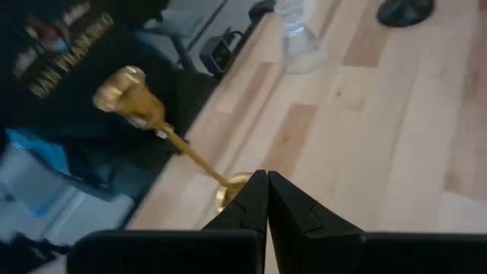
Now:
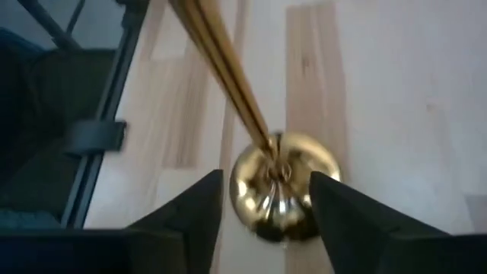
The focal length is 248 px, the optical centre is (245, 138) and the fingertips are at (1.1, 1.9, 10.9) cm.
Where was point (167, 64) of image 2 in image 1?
[221, 115]
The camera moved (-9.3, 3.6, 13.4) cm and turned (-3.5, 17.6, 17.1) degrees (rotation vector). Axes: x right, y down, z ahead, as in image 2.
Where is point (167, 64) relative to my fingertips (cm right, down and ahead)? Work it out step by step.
Same point in image 1: (221, 115)
Lens distortion: small
Corrected for the turn = (221, 115) rotated by (3.5, -17.6, -17.1) degrees = (131, 118)
Shift in y = 118 − 64 = 54 px
Pixels from centre = 118 − 138 = -20 px
Depth = (focal length × move down − pixels from centre × move ahead) / shift = (248 × 3.6 − (-20) × 13.4) / 54 = (892.8 − (-268)) / 54 = 1160.8 / 54 = 21.5 cm
Right of the camera = (x − centre x) × depth / focal length = (167 − 245) × 21.5 / 248 = -6.8 cm
Down from the camera = (y − centre y) × depth / focal length = (64 − 138) × 21.5 / 248 = -6.4 cm
From the fingertips = (right, down, depth) − fingertips = (-6.8, -6.4, 21.5) − (1.1, 1.9, 10.9) = (-7.9, -8.3, 10.6) cm
Between the fingers? no
